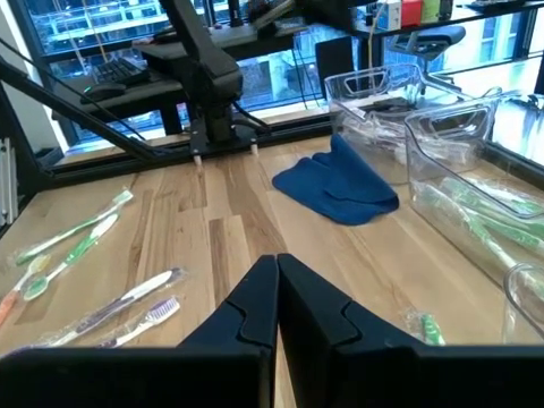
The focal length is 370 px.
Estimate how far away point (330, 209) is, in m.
0.47
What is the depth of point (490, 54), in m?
3.53
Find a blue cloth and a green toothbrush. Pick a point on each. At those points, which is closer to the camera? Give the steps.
Blue cloth: pixel (331, 181), depth ≈ 53.3 cm
Green toothbrush: pixel (36, 288), depth ≈ 41.7 cm
Compare the depths: 41.7 < 53.3
Closer to the camera: green toothbrush
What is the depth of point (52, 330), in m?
0.36
